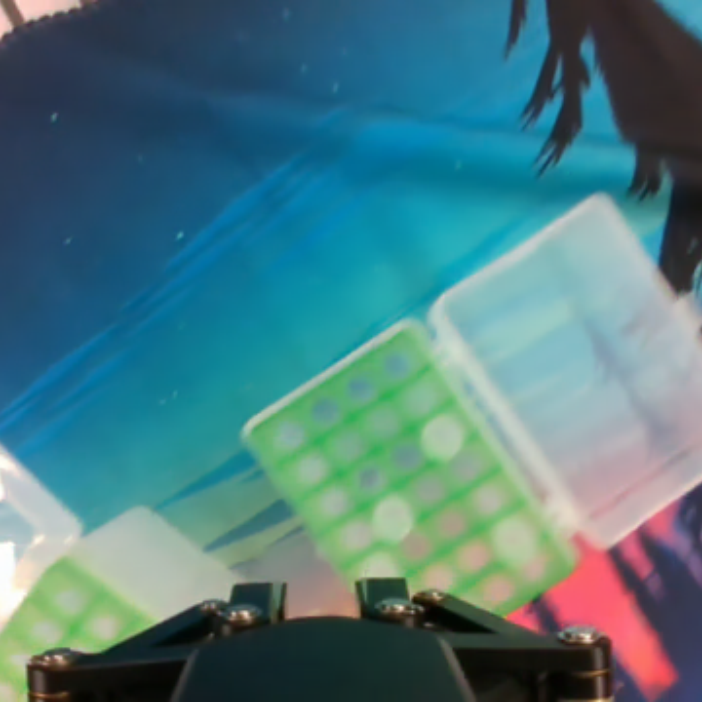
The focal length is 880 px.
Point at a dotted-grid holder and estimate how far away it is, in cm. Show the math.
Location: (394, 476)
Edge pixels: (323, 555), (493, 441)
Apparent span = √((493 − 323)² + (555 − 441)²) = 205 px
Physical span ≈ 8.5 cm
Distance from the camera = focal length × physical span / apparent span = 880 × 8.5 / 205 = 36.5 cm
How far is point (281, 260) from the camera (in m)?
0.493
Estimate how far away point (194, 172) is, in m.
0.493
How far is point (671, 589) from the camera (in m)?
0.492
